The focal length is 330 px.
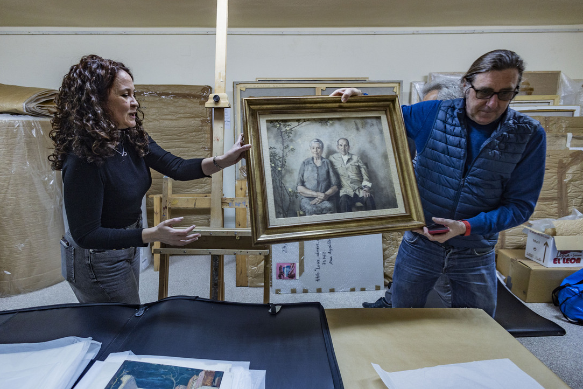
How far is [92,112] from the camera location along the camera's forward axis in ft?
3.48

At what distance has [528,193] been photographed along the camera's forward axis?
3.82 feet

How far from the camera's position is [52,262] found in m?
2.60

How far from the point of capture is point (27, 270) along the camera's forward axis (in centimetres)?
248

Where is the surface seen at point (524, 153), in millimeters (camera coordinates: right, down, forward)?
(796, -141, 1145)

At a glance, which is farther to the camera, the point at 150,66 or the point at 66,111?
the point at 150,66

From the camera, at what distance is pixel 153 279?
9.17 ft

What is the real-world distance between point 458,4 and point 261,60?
161cm

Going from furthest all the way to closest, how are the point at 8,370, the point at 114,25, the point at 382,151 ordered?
the point at 114,25 → the point at 382,151 → the point at 8,370

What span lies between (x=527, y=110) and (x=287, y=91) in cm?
209

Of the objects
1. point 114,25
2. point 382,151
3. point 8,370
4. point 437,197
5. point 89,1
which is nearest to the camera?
point 8,370

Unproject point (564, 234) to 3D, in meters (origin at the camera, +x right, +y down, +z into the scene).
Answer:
(1.97, 0.29, 2.42)

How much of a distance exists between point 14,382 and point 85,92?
80 centimetres

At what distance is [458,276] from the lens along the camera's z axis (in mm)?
1311

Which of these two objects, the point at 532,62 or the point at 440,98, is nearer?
the point at 440,98

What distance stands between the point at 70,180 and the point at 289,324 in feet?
2.57

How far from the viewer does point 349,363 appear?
0.84 metres

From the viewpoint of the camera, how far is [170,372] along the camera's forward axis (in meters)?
0.74

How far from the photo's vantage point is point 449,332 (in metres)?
0.97

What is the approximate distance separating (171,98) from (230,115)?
57 centimetres

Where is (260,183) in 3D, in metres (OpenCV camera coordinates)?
(-0.09, -0.03, 0.94)

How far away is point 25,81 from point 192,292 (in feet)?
7.87

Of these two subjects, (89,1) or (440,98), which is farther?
(89,1)
